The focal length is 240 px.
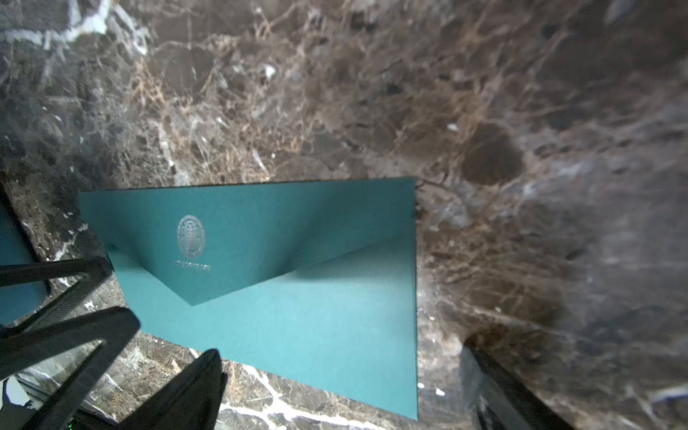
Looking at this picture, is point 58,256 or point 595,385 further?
point 58,256

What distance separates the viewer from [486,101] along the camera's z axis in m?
0.07

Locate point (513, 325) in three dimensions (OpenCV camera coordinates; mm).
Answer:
(61, 34, 85)

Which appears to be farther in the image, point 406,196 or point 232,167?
point 232,167

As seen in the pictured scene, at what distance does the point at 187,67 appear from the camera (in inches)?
3.94

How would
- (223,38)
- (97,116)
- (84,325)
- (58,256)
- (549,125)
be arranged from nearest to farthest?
(549,125) < (223,38) < (84,325) < (97,116) < (58,256)

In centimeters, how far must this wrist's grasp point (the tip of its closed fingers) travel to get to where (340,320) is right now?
2.0

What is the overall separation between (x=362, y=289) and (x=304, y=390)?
0.276ft

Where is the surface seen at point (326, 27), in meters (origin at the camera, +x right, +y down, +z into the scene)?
(-0.004, -0.057, 0.076)

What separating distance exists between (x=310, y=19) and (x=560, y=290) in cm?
11.3

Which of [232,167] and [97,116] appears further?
[97,116]

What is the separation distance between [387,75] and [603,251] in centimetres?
7.9

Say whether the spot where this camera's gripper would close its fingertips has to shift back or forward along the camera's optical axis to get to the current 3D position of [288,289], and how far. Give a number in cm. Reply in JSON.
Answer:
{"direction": "forward", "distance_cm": 2.5}

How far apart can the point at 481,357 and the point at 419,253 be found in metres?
0.04

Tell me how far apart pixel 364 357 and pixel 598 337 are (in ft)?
0.28

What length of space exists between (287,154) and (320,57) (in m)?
0.03

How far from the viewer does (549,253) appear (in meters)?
0.07

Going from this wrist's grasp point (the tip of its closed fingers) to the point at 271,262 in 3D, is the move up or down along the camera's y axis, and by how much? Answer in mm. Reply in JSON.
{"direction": "up", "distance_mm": 32}

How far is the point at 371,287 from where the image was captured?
0.334ft

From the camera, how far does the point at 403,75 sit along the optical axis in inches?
2.87

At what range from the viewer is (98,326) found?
4.50 inches

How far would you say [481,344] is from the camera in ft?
0.30

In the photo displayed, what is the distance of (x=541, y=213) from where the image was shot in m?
0.07

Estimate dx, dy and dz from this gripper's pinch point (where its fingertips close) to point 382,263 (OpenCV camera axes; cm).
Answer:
(1.6, -3.5, 0.1)

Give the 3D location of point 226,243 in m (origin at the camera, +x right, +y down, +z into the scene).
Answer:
(-0.059, 0.011, 0.125)

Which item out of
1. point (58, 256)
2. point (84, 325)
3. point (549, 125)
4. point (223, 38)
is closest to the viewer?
point (549, 125)

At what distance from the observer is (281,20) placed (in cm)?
8.0
